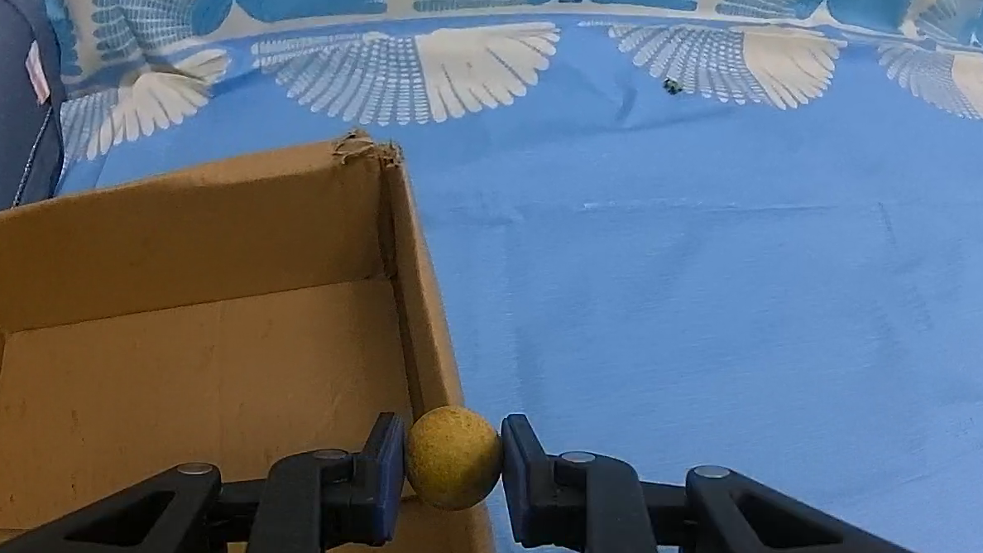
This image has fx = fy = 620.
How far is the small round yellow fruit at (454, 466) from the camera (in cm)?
13.8
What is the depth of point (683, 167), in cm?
43.0
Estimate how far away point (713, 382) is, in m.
0.340
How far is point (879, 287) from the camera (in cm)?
37.0
